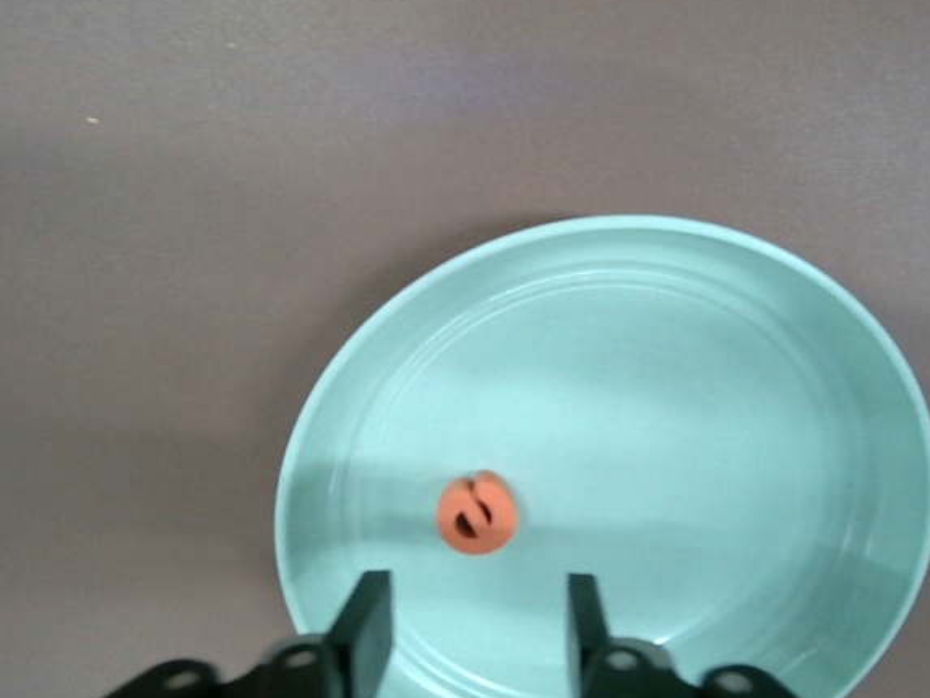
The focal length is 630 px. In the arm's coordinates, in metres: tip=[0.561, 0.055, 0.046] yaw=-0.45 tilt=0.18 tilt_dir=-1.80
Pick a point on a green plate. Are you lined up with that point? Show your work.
Green plate: at (705, 430)
Going straight down, the gripper lands at: (483, 535)
Offset right in the picture ≈ 0.072 m
Offset up in the picture ≈ 0.030 m
Picture right, in the arm's axes = (cos(yaw), sin(yaw)) = (cos(-0.45), sin(-0.45)) = (0.900, -0.435)
Picture up, in the arm's axes = (-sin(yaw), cos(yaw)) = (0.435, 0.900)
Move = offset right × picture right + offset up × picture up = 0.072 × (0.900, -0.435) + 0.030 × (0.435, 0.900) = (0.078, -0.004) m
Goal = tip + move = (0.561, 0.055) + (0.078, -0.004) = (0.639, 0.051) m
Distance to move = √(0.078² + (-0.004)²) = 0.078 m
Lined up (within 0.02 m)? 0.078 ≥ 0.02, so no
